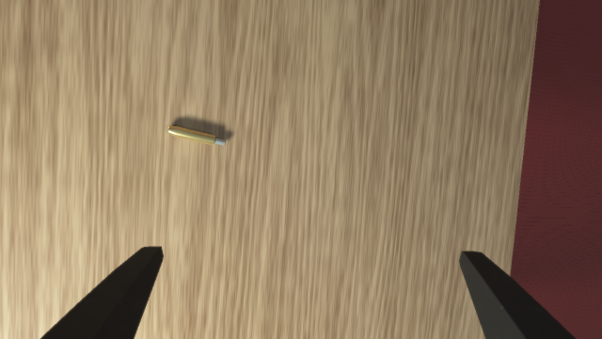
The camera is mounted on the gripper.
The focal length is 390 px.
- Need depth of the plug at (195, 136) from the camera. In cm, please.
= 36.4
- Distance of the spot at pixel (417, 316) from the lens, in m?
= 0.479
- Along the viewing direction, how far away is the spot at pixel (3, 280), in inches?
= 13.1
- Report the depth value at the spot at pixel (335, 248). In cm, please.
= 43.3
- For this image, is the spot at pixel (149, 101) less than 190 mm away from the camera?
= no
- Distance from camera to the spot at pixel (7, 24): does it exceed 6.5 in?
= yes
